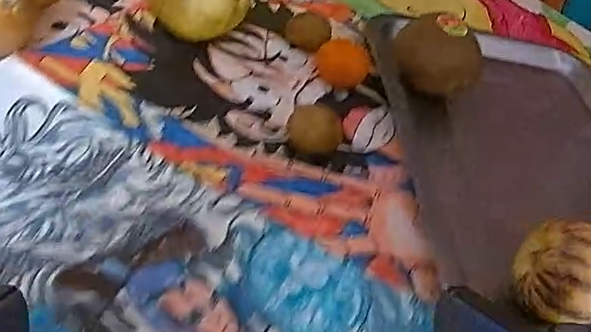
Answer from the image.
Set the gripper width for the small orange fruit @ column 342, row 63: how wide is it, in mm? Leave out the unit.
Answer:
32
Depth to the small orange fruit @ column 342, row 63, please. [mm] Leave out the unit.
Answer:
381
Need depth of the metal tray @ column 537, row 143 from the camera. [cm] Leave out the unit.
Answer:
39.0
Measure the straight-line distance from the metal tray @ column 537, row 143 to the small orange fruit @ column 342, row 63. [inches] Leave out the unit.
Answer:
5.7
